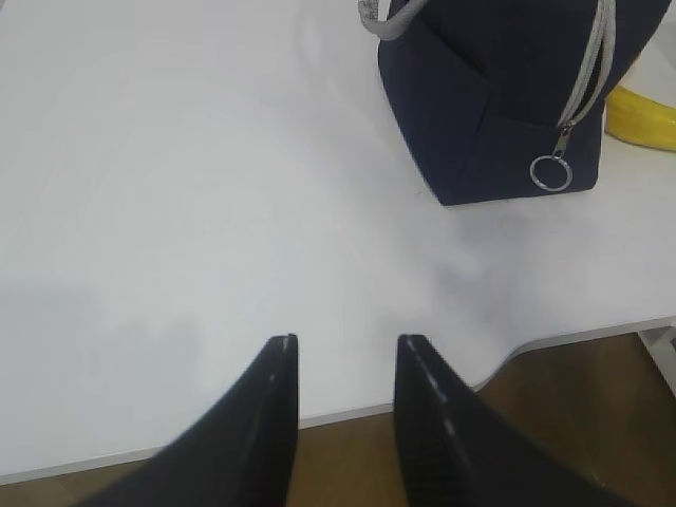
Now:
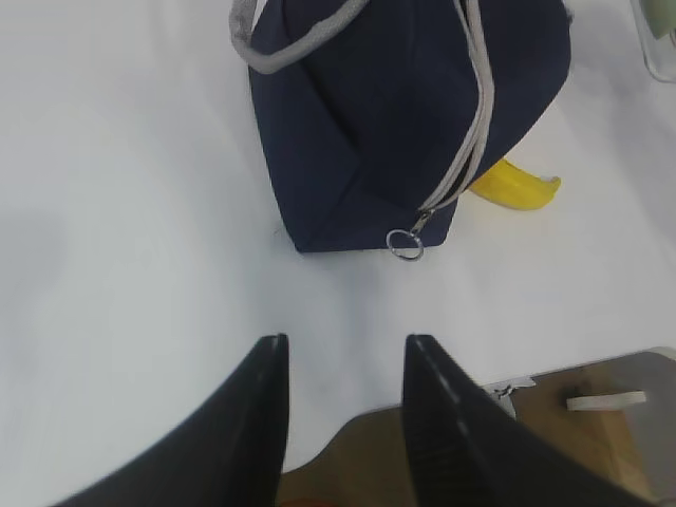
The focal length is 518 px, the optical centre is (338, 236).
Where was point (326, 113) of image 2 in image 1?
[451, 47]
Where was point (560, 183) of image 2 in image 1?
out of view
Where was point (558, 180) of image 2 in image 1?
out of view
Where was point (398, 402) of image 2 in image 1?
[568, 334]
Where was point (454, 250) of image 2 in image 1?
[609, 193]
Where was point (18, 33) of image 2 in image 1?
[198, 69]
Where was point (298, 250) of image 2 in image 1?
[442, 204]
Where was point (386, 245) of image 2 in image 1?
[531, 180]
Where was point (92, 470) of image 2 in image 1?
hidden
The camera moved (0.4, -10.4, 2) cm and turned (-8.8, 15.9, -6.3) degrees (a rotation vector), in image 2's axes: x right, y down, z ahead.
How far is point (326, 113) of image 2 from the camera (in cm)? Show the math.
Same point in image 1: (451, 47)
Lens distortion: small
With the camera's turn undone = (451, 47) rotated by (8.8, -15.9, 6.3) degrees = (333, -36)
Parallax in y = -36 - 113 = -149 px
Pixels from centre = -36 - 236 = -272 px
Depth = (focal length · move down - pixels from centre · move ahead) / parallax = (518 · (-10.4) - (-272) · 2) / (-149) = (-5387.2 - (-544)) / (-149) = -4843.2 / (-149) = 32.5 cm
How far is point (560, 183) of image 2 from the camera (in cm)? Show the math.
Same point in image 1: out of view, so can't triangulate
Depth by eye ≈ 53.9 cm
